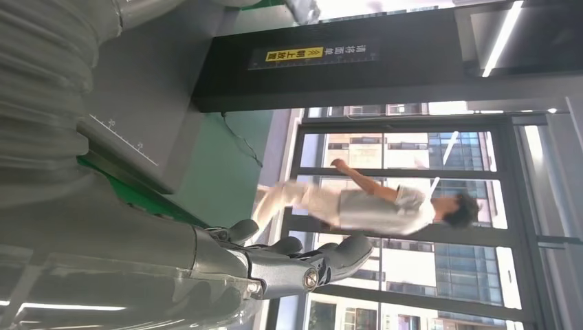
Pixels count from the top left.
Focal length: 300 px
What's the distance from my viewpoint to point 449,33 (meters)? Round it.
Roughly 0.39 meters
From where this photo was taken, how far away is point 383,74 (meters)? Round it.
Roughly 0.38 meters
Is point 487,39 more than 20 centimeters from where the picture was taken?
Yep
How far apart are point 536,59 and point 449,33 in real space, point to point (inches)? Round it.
Roughly 4 inches
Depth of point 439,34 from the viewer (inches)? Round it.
Roughly 15 inches
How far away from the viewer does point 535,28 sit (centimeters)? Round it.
Roughly 36 centimeters
